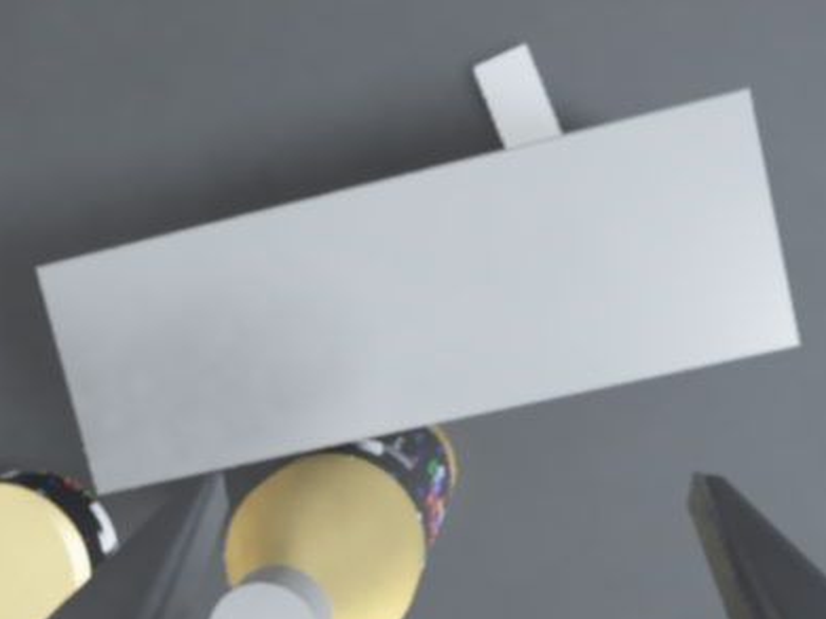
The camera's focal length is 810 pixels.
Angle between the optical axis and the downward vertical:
9°
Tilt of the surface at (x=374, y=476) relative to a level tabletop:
89°
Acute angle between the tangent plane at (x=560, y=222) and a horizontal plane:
0°
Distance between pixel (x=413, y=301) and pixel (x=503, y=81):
15 centimetres
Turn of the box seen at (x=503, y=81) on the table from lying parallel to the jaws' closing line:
67°
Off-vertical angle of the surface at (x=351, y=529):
28°
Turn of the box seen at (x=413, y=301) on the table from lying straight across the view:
13°
